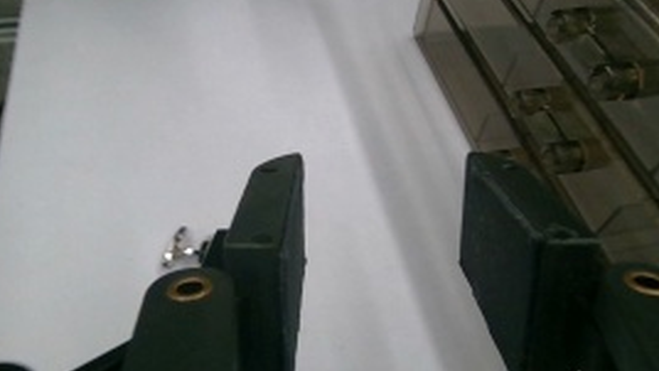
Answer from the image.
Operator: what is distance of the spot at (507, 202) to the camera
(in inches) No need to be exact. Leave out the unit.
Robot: 3
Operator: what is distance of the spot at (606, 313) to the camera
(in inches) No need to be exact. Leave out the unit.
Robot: 3
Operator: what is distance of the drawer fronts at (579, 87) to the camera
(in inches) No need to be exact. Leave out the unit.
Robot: 7
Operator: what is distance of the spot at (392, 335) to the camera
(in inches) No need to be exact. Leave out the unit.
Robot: 7
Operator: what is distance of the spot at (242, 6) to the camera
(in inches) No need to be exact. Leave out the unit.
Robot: 11
